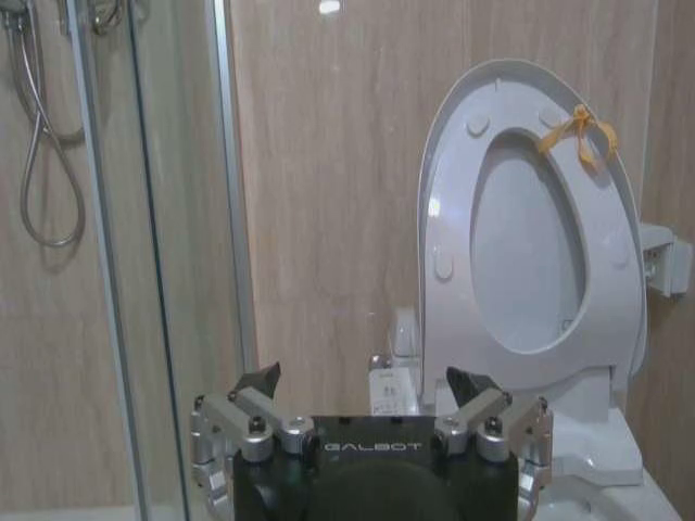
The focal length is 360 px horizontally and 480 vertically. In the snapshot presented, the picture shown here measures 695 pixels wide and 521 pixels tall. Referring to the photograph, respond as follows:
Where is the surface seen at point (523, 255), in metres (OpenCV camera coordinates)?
(0.321, -0.014, 0.657)

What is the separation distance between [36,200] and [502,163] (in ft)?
3.788

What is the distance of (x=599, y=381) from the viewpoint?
24.56 inches

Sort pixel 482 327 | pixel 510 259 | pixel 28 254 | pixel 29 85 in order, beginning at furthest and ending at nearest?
pixel 28 254 → pixel 29 85 → pixel 510 259 → pixel 482 327

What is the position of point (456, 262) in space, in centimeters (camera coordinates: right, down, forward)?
(17.5, -0.4, 59.6)

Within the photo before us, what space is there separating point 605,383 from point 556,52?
626 millimetres

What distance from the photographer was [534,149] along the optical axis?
63.9 centimetres

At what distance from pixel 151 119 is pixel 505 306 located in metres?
0.710

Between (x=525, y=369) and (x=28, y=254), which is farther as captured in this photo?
(x=28, y=254)

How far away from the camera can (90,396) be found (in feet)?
3.263

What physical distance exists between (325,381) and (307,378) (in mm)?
50

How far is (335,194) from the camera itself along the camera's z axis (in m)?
0.927

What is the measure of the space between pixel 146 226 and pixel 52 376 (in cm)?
67.5

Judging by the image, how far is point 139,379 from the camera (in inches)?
23.69

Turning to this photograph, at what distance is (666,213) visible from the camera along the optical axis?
0.864 metres

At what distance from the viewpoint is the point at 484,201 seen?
653mm

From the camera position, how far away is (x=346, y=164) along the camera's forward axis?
0.916m

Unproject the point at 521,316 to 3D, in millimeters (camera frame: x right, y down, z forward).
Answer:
(322, 74, 667)

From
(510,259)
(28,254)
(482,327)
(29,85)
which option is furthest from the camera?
(28,254)

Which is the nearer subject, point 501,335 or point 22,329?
point 501,335

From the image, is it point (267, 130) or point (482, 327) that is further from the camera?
point (267, 130)

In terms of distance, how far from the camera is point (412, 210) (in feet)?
3.044

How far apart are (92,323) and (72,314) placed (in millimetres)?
60
